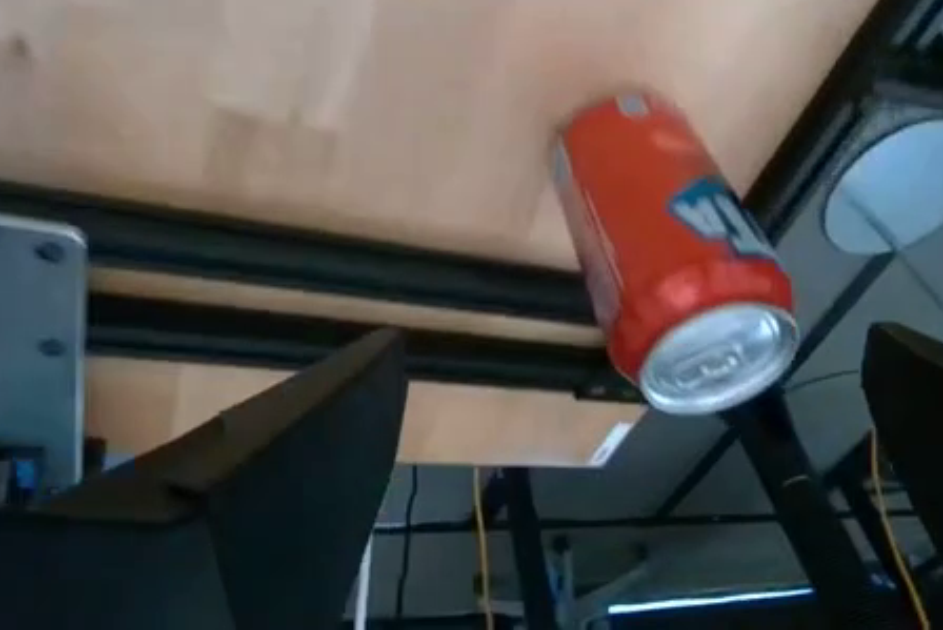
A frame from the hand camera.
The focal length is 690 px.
the red can left or right of hand: Right.
the red can forward separation from fingertips along the gripper's axis: 4.5 inches.
